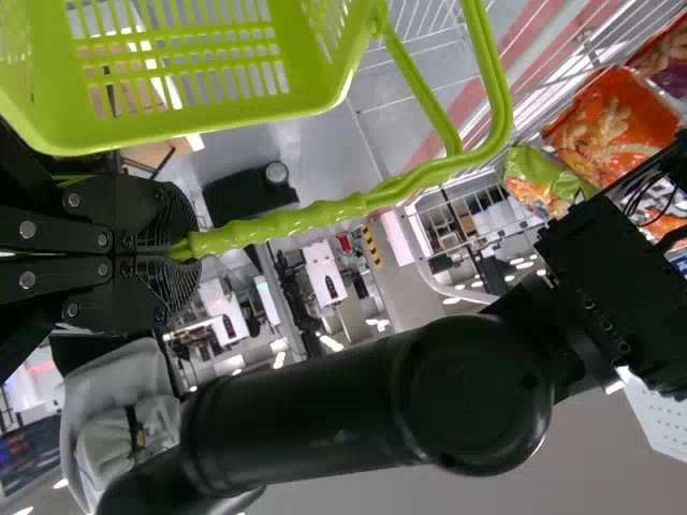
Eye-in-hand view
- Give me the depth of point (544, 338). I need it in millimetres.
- It's roughly 225 millimetres from the lens.
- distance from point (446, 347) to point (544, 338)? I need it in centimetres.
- Roughly 5.7 centimetres in a straight line.
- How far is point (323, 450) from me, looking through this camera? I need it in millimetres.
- Roughly 225 millimetres.
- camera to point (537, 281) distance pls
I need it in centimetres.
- It's 24.1 centimetres away.
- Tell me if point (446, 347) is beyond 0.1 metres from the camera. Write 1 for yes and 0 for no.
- 1
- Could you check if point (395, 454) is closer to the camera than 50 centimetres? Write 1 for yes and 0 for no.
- 1
